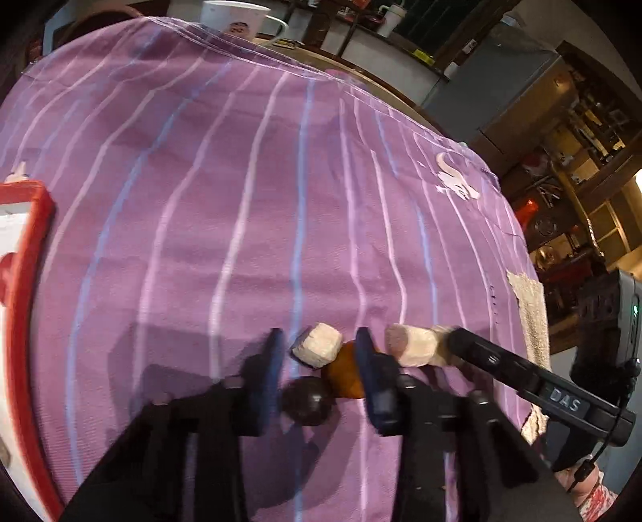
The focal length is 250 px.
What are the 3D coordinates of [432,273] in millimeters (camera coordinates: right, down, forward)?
(106, 3, 214)

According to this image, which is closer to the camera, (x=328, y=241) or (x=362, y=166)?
(x=328, y=241)

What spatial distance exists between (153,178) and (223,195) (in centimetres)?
5.5

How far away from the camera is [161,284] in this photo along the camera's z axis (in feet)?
0.377

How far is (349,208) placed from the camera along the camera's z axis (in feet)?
0.651

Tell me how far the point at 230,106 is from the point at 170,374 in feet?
0.803

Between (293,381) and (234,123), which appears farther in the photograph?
(234,123)

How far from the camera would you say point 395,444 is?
130mm

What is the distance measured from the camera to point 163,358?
10.2cm

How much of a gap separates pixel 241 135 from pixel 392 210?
6.13 inches

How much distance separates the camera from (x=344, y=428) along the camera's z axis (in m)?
0.125

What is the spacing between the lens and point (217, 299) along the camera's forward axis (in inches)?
4.99

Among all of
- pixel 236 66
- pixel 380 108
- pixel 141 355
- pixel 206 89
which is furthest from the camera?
pixel 380 108

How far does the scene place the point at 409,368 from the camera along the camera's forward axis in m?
0.161

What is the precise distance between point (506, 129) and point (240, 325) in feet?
5.506

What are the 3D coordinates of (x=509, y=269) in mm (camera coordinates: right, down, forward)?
(321, -2, 326)

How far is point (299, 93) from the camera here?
0.249 metres

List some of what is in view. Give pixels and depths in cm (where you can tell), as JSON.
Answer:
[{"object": "dark round fruit", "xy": [307, 400], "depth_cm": 10.8}, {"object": "orange fruit", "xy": [343, 378], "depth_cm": 11.8}, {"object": "beige towel", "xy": [530, 317]}]
